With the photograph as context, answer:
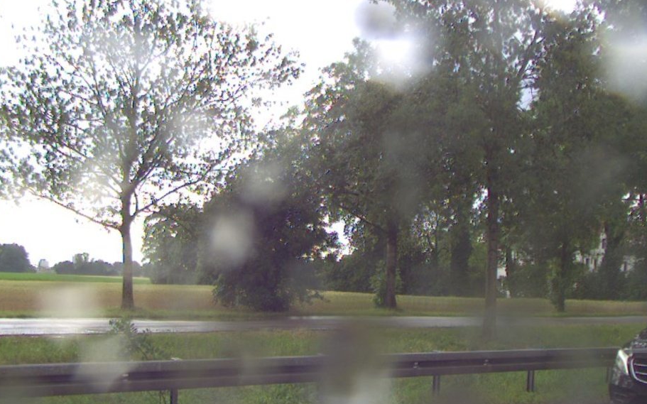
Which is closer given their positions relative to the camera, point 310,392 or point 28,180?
point 310,392

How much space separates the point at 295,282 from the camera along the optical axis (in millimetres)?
29040

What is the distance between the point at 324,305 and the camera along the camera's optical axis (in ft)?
111

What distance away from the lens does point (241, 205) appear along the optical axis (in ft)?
93.7

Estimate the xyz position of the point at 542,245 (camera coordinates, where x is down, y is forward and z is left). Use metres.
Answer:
(2.57, 43.01, -12.81)

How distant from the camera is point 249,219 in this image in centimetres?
2956

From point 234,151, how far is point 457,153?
452 inches

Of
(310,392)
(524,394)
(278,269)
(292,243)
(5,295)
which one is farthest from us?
(278,269)

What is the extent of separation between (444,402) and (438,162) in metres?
15.2

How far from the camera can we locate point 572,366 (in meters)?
13.6

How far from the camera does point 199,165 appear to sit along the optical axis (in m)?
25.7

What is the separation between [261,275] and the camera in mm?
28670

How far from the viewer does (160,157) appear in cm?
2513

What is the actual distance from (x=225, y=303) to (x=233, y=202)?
452 centimetres

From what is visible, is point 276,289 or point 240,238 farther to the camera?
point 276,289

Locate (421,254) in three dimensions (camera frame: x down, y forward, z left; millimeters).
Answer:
(5704, 78746, -10628)

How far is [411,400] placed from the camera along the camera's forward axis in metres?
9.13

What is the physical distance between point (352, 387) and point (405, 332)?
35.1ft

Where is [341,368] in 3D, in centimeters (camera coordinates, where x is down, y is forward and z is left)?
(193, 832, -22)

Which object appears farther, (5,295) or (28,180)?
(5,295)

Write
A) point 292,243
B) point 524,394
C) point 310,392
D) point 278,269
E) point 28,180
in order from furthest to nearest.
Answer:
point 278,269 > point 292,243 > point 28,180 > point 524,394 > point 310,392

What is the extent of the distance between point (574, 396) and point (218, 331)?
9112 millimetres

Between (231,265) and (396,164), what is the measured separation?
10.1 meters
